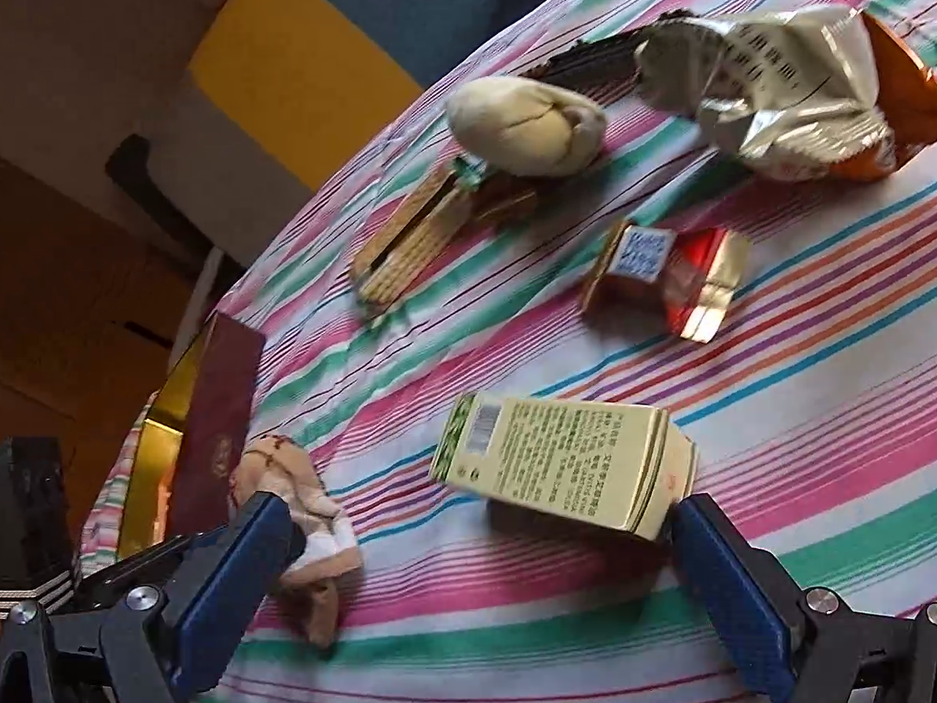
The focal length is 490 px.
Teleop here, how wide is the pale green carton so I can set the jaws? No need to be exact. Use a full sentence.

Side to side, the width of the pale green carton is about 3 cm.

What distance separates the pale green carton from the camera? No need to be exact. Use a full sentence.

The pale green carton has a depth from the camera of 12 cm.

